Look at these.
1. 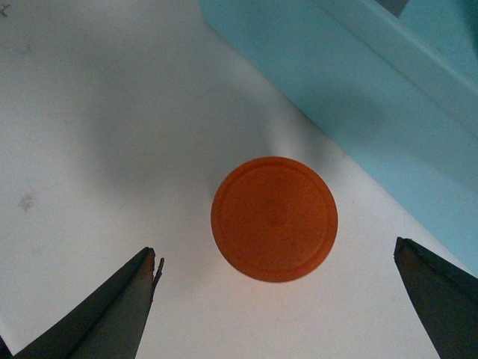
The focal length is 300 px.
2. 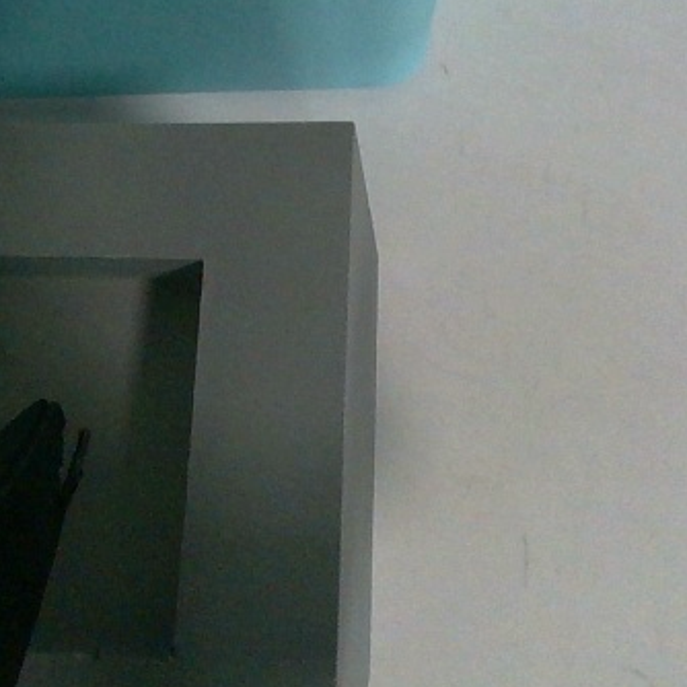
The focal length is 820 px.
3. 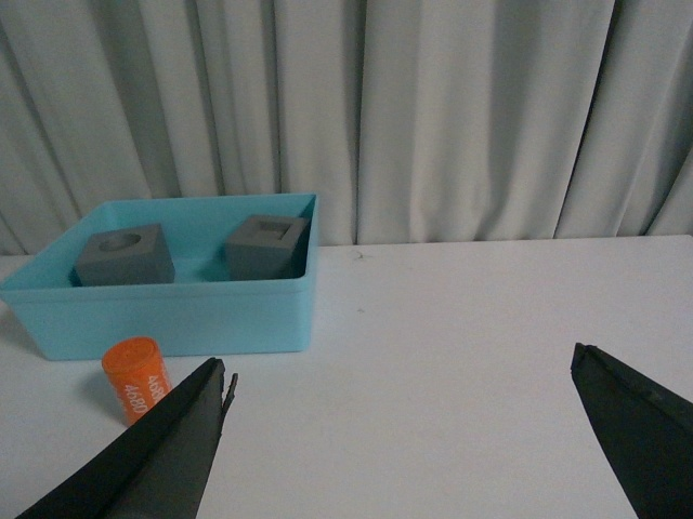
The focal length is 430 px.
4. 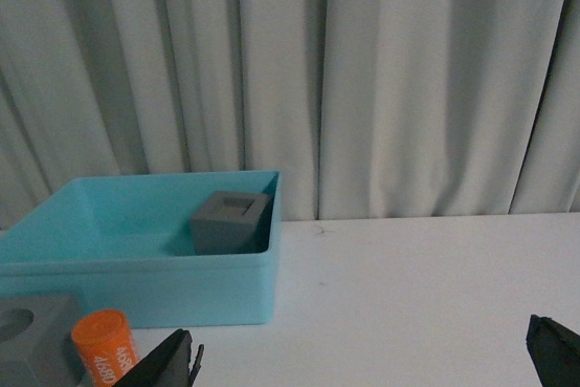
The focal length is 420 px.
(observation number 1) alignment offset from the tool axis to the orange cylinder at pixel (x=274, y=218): Right: 0.5cm; up: 0.5cm.
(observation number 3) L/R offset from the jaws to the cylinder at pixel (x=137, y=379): Left: 18.5cm.
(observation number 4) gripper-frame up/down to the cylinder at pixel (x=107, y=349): Down: 19.4cm.
